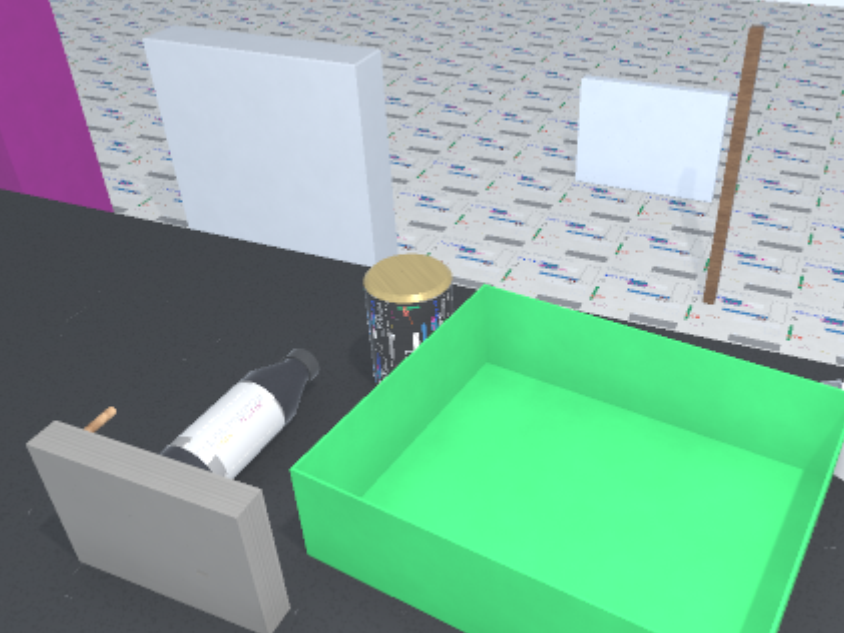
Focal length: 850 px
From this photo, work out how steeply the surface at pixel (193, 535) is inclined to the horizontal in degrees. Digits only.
90
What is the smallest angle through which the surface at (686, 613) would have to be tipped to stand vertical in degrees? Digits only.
90
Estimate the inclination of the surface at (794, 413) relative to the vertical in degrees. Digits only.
0
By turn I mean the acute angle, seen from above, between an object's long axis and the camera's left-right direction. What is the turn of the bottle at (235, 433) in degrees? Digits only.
61
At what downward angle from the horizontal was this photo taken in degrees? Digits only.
34
